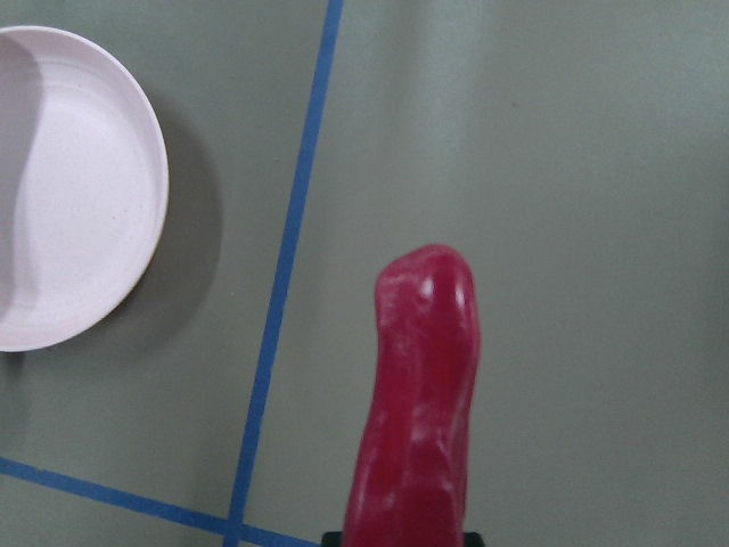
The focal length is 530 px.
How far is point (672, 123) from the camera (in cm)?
31.1
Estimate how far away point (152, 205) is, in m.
0.333
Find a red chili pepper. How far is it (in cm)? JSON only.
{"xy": [408, 487], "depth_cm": 13.7}
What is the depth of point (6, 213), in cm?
34.7
